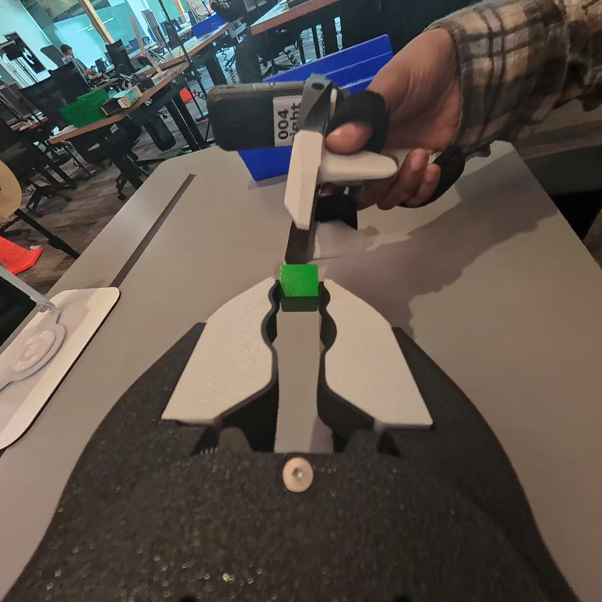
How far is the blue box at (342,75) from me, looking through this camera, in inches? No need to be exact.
19 inches.
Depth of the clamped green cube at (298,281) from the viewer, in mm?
132 millimetres.
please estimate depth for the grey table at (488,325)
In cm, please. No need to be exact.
21 centimetres.
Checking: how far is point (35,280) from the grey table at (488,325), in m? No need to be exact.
3.23 metres.
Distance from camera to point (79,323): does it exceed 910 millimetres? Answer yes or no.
No.
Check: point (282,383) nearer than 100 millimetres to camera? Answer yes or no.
No.
